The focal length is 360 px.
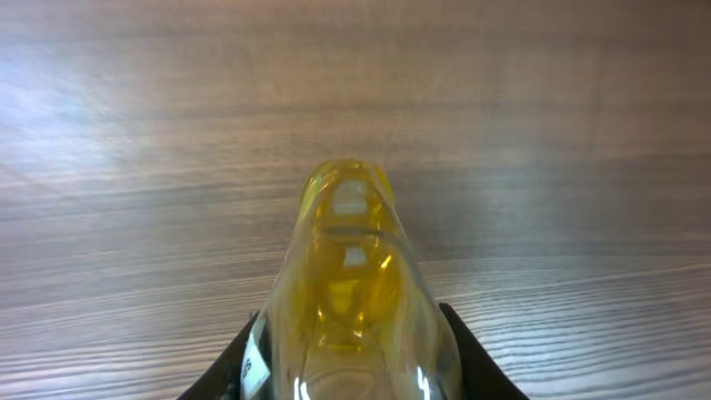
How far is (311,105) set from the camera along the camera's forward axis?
29.4 cm

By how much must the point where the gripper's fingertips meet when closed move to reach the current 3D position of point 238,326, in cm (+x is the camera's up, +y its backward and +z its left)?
(-7.2, -20.8, 9.9)

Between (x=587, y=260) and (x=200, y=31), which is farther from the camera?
(x=587, y=260)

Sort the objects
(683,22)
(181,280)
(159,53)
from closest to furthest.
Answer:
(159,53), (181,280), (683,22)

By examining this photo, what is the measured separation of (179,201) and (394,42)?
0.715 feet

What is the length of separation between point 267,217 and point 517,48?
10.41 inches

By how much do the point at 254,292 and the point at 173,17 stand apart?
0.224 meters

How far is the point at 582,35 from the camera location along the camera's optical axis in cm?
33.0

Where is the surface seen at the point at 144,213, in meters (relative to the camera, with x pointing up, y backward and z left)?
(-0.010, -0.281, 0.166)

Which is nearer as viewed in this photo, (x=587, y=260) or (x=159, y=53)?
(x=159, y=53)

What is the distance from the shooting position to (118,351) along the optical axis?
11.35 inches

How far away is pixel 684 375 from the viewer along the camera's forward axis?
1.308 feet

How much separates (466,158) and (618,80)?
0.565 feet

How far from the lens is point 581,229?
1.155ft

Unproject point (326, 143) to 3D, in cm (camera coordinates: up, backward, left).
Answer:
(4.7, -29.9, 2.5)

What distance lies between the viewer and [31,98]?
259 mm

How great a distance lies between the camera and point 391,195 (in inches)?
12.34

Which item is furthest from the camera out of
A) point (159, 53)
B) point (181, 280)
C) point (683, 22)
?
point (683, 22)

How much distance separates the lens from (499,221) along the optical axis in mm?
335

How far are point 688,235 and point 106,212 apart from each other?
1.816 ft

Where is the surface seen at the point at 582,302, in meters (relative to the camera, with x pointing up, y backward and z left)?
(-0.103, -0.362, -0.229)

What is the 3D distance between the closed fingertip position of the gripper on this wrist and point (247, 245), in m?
0.220

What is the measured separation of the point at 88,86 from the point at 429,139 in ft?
0.883

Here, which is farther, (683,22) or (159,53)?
(683,22)

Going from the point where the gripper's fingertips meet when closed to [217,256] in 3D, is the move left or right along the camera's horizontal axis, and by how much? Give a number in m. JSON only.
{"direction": "left", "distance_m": 0.113}

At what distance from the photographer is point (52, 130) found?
26.4 centimetres

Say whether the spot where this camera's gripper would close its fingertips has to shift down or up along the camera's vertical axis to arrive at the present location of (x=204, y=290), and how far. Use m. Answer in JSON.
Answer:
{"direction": "down", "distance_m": 0.040}
